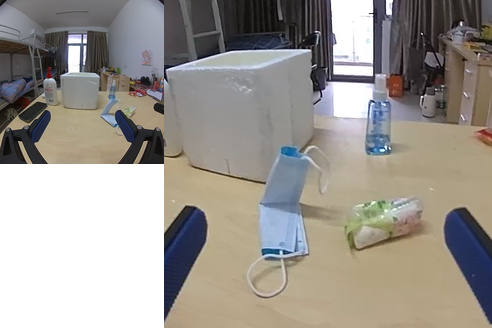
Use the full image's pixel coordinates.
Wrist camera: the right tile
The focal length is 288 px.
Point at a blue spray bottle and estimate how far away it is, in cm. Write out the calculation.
Pixel: (378, 121)
Endpoints: (378, 74), (378, 155)
Apparent size = 155 - 74 = 81 px
Real size: about 12.6 cm
Distance = focal length * real size / apparent size = 288 * 12.6 / 81 = 44.8 cm
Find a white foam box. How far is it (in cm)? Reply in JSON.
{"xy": [243, 110], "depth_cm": 34.6}
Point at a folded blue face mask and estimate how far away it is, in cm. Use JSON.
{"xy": [284, 203], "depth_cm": 32.7}
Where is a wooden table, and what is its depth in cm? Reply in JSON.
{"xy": [371, 313], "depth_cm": 19.5}
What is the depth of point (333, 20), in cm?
368.2
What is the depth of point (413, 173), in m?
0.397
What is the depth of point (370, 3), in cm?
347.9
